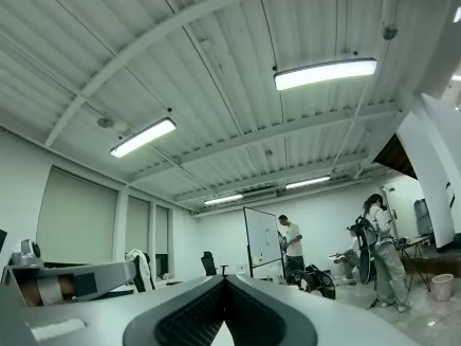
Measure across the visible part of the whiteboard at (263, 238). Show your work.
Actual size ≈ 82.6 cm
Edge pixels: (260, 212), (266, 263)
Size in pixels = √((266 − 260)² + (263 − 212)²) = 51 px
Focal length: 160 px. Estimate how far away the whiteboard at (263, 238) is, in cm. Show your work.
Distance from the camera = focal length × actual size / size in pixels = 160 × 82.6 / 51 = 259.1 cm
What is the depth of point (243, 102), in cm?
192.1
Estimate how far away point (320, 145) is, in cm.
296.3
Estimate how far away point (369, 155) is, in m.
2.998
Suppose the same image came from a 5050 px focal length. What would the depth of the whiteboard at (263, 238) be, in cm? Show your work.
Distance from the camera = focal length × actual size / size in pixels = 5050 × 82.6 / 51 = 8179.0 cm
